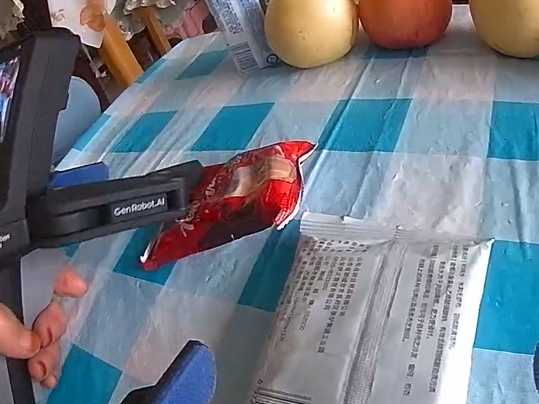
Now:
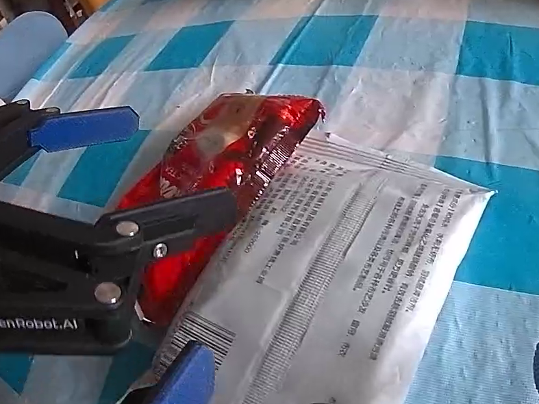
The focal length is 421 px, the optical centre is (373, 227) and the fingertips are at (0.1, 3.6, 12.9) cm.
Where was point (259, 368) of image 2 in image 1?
out of view
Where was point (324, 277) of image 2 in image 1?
[376, 337]
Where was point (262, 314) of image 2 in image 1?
[331, 376]
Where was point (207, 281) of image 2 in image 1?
[271, 358]
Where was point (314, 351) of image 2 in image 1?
[383, 396]
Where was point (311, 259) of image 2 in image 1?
[361, 324]
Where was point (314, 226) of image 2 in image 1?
[355, 297]
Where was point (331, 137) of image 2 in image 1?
[376, 221]
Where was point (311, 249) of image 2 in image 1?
[358, 316]
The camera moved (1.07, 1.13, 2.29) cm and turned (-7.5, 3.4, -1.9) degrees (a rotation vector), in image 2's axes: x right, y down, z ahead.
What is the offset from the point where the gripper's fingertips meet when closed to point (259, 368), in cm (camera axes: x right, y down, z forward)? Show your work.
Match in image 1: out of view, so can't triangulate
Depth by eye ≈ 11.9 cm
Right of the camera ≈ -3.4 cm
Down from the camera ≈ 4.3 cm
Offset = (right, down, depth) - fingertips = (-3.4, 4.3, 11.9) - (0.1, 3.6, 12.9) = (-3.5, 0.7, -1.0) cm
Between the fingers? maybe
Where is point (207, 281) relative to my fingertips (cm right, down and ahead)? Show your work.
Match in image 1: (271, 358)
Lens distortion: too large to triangulate
Depth by eye ≈ 14.0 cm
Right of the camera ≈ -5.9 cm
Down from the camera ≈ 1.9 cm
Offset = (right, down, depth) - fingertips = (-5.9, 1.9, 14.0) - (0.1, 3.6, 12.9) = (-6.0, -1.7, 1.1) cm
Between the fingers? no
